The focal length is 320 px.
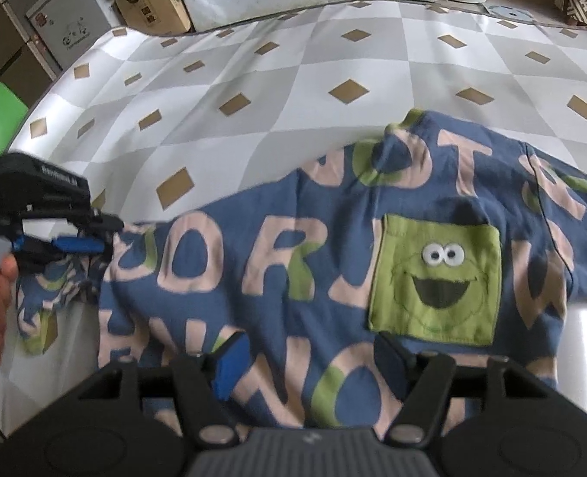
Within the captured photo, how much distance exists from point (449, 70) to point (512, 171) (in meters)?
0.26

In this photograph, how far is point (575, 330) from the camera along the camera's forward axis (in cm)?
16.1

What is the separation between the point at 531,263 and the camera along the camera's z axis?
189 mm

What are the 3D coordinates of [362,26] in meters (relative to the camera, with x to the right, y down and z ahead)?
(0.123, -0.405, 0.505)

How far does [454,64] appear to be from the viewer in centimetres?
40.4

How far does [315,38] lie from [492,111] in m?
0.35

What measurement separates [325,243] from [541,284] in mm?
165

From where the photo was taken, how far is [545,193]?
20.8 cm

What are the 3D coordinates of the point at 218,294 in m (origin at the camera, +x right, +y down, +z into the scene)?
(-0.057, 0.042, 0.238)

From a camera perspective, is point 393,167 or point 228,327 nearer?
point 228,327

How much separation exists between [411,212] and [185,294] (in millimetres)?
187

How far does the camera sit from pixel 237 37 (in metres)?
0.65

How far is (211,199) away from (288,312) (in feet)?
0.50

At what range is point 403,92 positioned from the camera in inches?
14.90

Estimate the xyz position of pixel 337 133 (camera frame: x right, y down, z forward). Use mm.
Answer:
(46, -113, 332)

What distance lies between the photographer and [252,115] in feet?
1.39

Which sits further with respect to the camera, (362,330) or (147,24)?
(147,24)

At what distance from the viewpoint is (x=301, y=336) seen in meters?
0.21

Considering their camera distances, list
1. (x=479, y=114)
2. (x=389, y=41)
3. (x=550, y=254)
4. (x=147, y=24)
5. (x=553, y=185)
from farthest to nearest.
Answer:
(x=147, y=24) > (x=389, y=41) > (x=479, y=114) > (x=553, y=185) > (x=550, y=254)

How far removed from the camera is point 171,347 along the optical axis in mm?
227

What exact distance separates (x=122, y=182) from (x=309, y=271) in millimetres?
315

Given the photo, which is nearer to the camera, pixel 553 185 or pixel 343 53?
pixel 553 185

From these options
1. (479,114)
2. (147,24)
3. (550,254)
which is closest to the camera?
(550,254)
